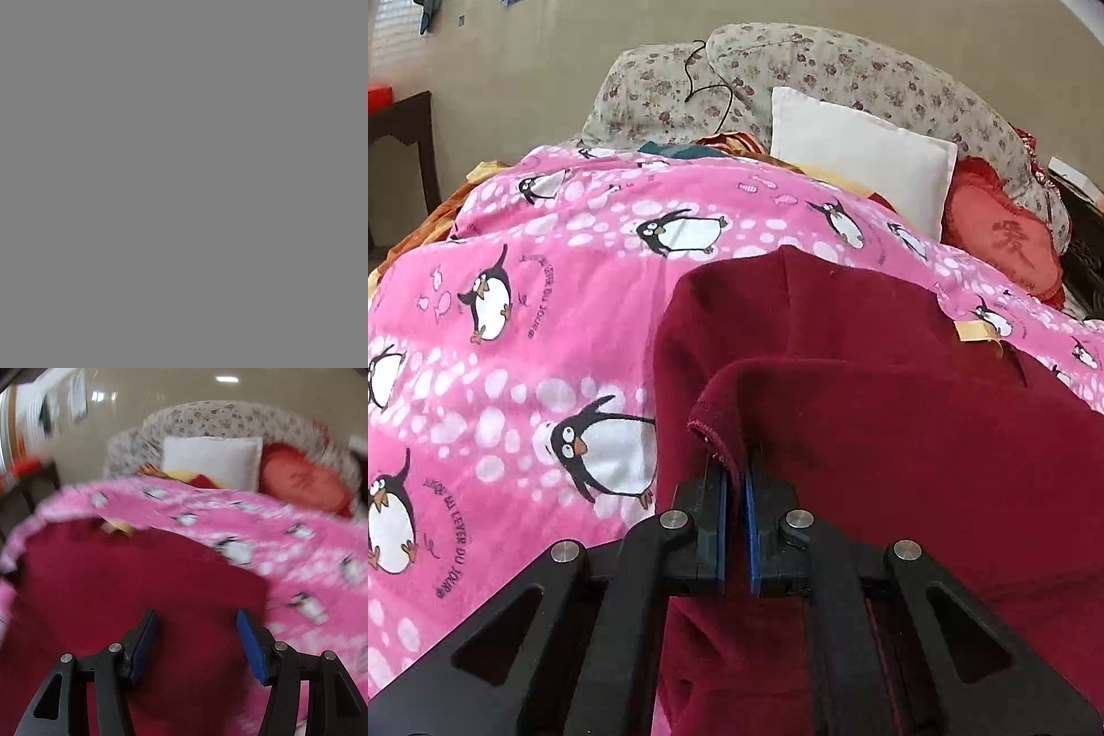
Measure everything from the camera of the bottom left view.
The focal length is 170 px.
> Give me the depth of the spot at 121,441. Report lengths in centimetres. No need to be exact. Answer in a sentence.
The distance from the camera to the spot at 121,441 is 74 cm.
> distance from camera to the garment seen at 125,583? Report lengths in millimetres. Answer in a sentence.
From the lens, the garment seen at 125,583 is about 152 mm away.
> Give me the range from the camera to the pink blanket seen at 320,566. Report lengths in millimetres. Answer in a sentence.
The range from the camera to the pink blanket seen at 320,566 is 180 mm.
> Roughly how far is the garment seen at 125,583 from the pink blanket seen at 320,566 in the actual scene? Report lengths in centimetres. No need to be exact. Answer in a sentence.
From the garment seen at 125,583 to the pink blanket seen at 320,566 it is 24 cm.
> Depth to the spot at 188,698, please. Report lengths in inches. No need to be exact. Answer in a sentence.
Seen from the camera, the spot at 188,698 lies at a depth of 3 in.
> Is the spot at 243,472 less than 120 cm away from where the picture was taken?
Yes
